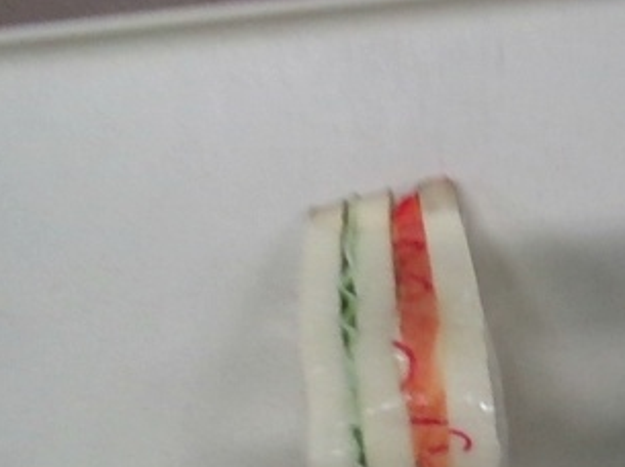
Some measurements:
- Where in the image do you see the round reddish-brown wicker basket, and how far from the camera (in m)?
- I don't see the round reddish-brown wicker basket anywhere in the frame.
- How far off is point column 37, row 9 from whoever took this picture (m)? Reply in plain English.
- That's 0.265 metres.
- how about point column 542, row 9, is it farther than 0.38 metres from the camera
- no
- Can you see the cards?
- no
